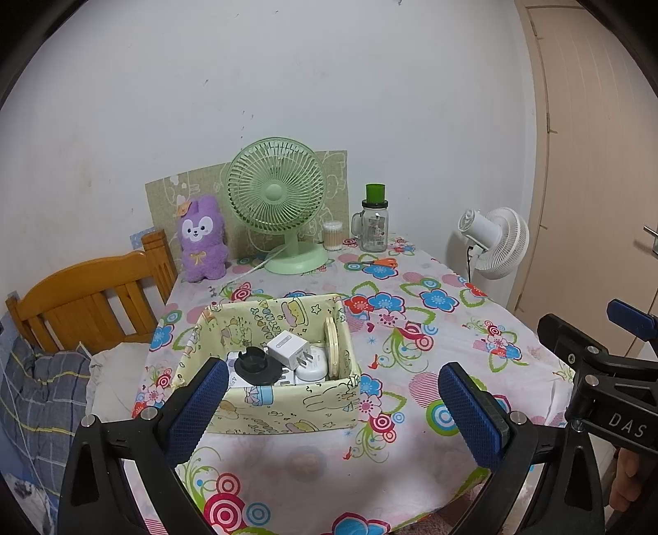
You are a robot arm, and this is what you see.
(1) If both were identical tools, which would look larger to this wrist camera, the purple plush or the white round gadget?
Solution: the white round gadget
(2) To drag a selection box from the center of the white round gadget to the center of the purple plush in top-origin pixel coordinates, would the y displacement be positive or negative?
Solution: negative
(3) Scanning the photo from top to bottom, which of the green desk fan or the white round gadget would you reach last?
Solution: the white round gadget
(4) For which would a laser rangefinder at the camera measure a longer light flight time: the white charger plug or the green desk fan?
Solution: the green desk fan
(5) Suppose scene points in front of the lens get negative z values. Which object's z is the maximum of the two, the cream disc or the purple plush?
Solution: the cream disc
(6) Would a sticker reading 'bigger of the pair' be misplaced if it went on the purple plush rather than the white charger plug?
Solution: no
